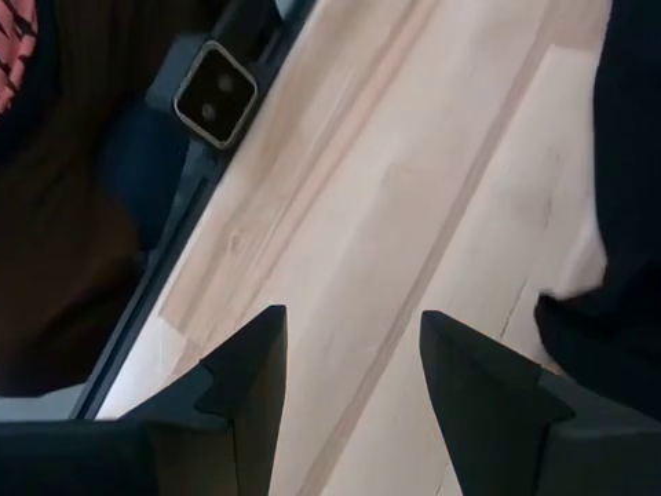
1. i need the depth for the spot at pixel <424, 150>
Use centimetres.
21.4
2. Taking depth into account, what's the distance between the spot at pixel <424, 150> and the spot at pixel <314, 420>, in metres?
0.136
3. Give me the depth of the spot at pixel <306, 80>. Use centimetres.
25.8
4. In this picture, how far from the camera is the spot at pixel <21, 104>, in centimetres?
58.9
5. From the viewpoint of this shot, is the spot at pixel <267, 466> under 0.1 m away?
Yes
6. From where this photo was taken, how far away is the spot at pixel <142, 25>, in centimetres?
60.4
